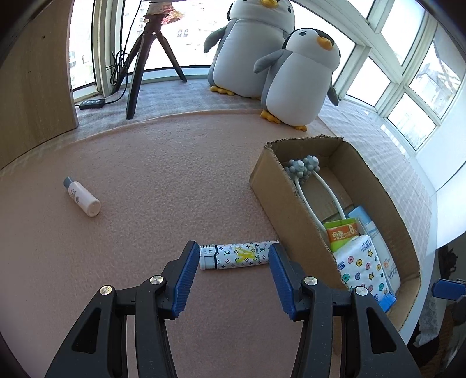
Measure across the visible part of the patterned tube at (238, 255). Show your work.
Physical size ~ 2.3 cm
Edges: (237, 243), (239, 267)
Size in the image = sqrt((239 - 237)**2 + (267 - 243)**2) = 24 px
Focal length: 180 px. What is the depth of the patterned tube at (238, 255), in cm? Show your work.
Depth = focal length * physical size / size in the image = 180 * 2.3 / 24 = 17.2 cm
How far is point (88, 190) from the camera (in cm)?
16.4
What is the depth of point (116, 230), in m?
0.152
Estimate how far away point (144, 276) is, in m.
0.138
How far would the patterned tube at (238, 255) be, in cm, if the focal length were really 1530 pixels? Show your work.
Depth = focal length * physical size / size in the image = 1530 * 2.3 / 24 = 146.6 cm
